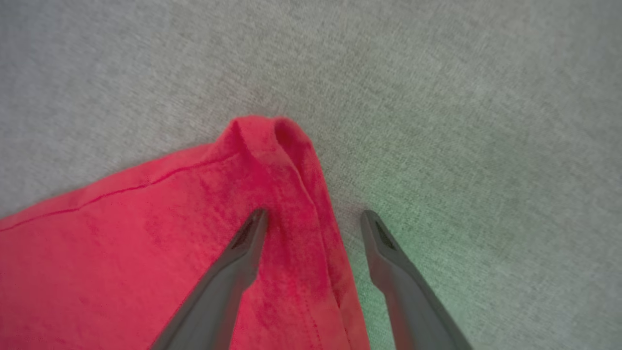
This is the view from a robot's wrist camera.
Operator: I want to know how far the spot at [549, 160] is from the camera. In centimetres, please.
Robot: I'd say 8.2 centimetres.
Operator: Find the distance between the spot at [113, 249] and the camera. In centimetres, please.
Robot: About 9.4 centimetres from the camera.
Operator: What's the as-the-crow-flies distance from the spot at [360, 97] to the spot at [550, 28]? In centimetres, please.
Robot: Close to 7.1 centimetres.
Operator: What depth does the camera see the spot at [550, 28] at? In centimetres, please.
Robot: Approximately 7.9 centimetres.
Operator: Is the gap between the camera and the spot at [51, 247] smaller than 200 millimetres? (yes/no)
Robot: Yes
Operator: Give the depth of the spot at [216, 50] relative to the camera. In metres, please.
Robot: Maybe 0.086 metres.
